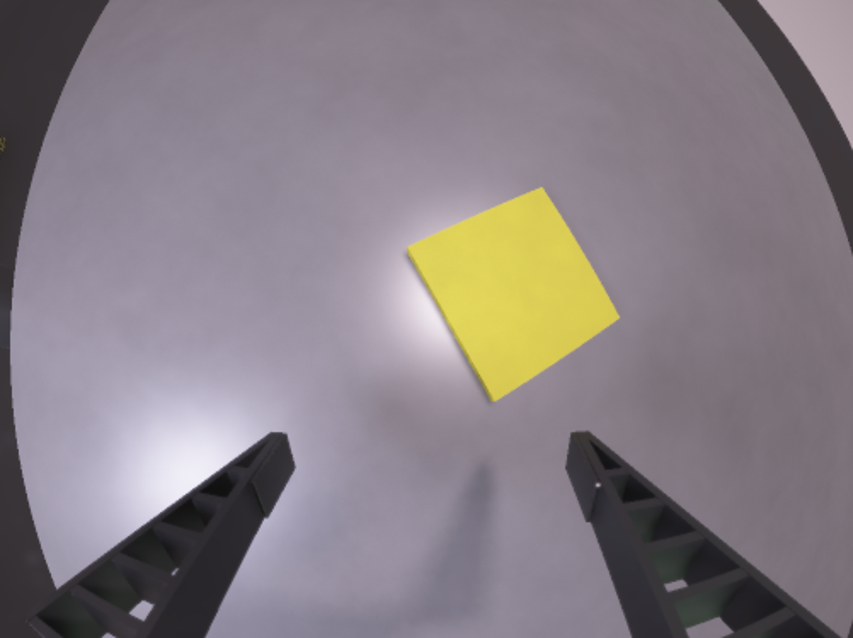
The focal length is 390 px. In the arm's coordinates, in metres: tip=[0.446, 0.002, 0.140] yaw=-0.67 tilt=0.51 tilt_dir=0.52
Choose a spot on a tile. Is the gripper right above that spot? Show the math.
Tile: pixel (513, 290)
Spot straight below the gripper: (411, 436)
Gap right in the picture ≈ 0.047 m
Gap up in the picture ≈ 0.065 m
Picture right, in the arm's axes = (cos(yaw), sin(yaw)) = (cos(-0.67), sin(-0.67)) = (0.784, -0.621)
Picture up, in the arm's axes = (-sin(yaw), cos(yaw)) = (0.621, 0.784)
Move = gap right * picture right + gap up * picture up = 0.047 * (0.784, -0.621) + 0.065 * (0.621, 0.784) = (0.077, 0.022) m
Target = tip + move = (0.446, 0.002) + (0.077, 0.022) = (0.523, 0.024) m
Length of the move = sqrt(0.077^2 + 0.022^2) = 0.080 m
Lined up (within 0.02 m)? 0.080 >= 0.02, so no
